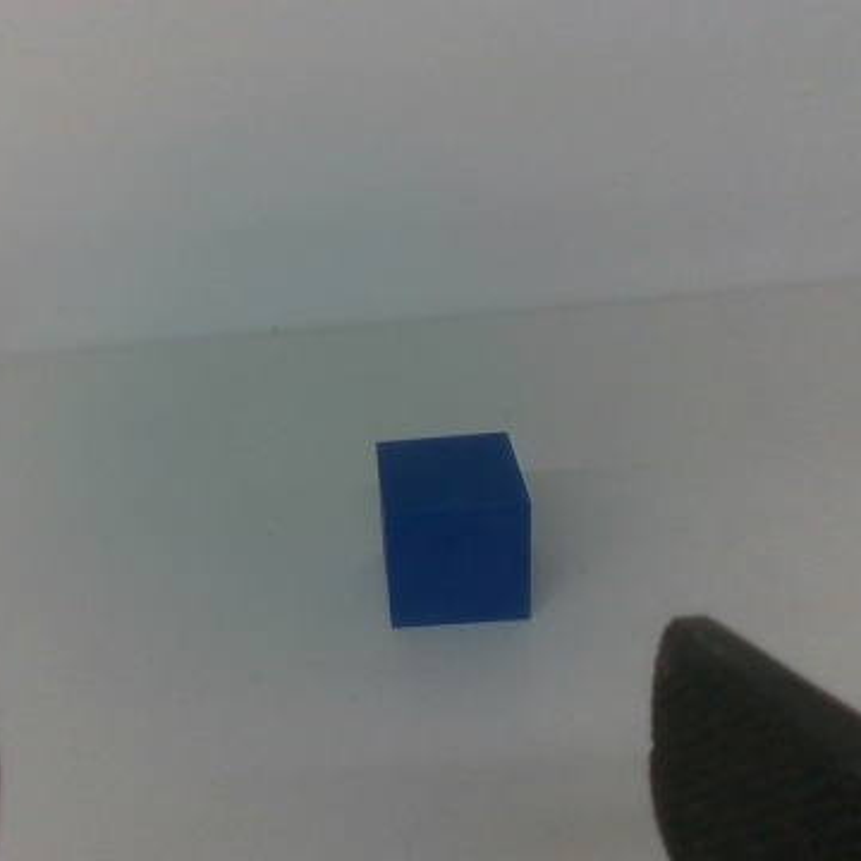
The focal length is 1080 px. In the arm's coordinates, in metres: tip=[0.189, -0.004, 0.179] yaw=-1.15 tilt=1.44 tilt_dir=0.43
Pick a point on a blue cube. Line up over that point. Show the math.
Blue cube: pixel (453, 527)
Spot straight below the gripper: below the image
Error right in the image ≈ 0.042 m
Error up in the image ≈ 0.220 m
Image right, in the arm's axes = (cos(yaw), sin(yaw)) = (cos(-1.15), sin(-1.15)) = (0.408, -0.913)
Image up, in the arm's axes = (-sin(yaw), cos(yaw)) = (0.913, 0.408)
Move = error right * image right + error up * image up = 0.042 * (0.408, -0.913) + 0.220 * (0.913, 0.408) = (0.218, 0.051) m
Target = tip + move = (0.189, -0.004) + (0.218, 0.051) = (0.407, 0.047) m
Length of the move = sqrt(0.218^2 + 0.051^2) = 0.224 m
Already lined up (within 0.02 m)? 0.224 >= 0.02, so no
